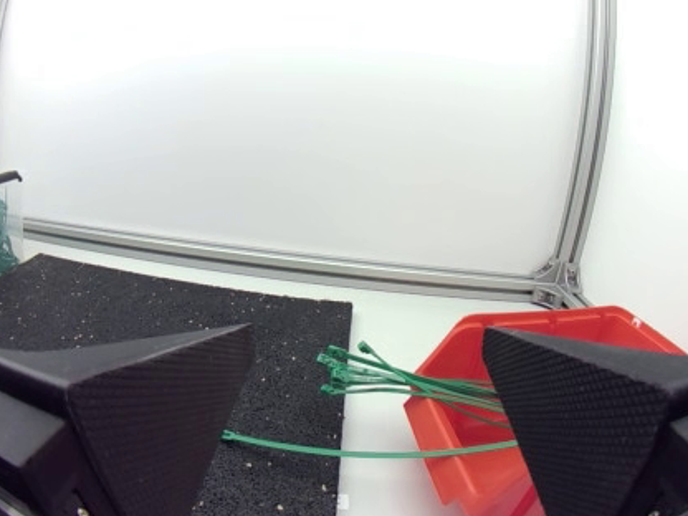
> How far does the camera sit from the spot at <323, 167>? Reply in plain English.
Looks like 59.9 cm.
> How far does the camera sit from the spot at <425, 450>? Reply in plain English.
Looks like 23.9 cm.
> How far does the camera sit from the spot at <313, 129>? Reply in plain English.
Looks like 57.8 cm.
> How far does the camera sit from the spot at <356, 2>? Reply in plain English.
Looks like 49.7 cm.
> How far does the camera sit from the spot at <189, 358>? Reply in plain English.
Looks like 7.2 cm.
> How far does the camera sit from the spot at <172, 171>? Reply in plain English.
Looks like 61.5 cm.
